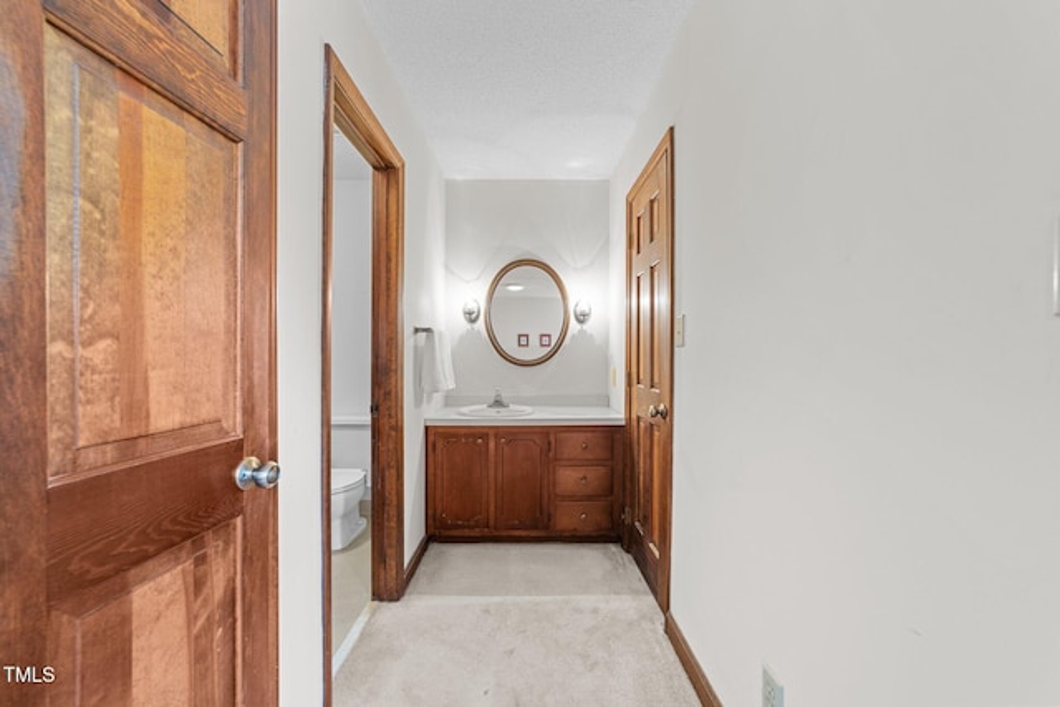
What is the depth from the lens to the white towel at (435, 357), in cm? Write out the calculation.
Edges: (430, 329), (439, 393)
Physical size across the line of sight ≈ 38.0 cm
Size in pixels = sqrt((439 - 430)^2 + (393 - 329)^2) = 65 px
Focal length ≈ 530 px
Distance = focal length * physical size / size in pixels = 530 * 38.0 / 65 = 309.8 cm
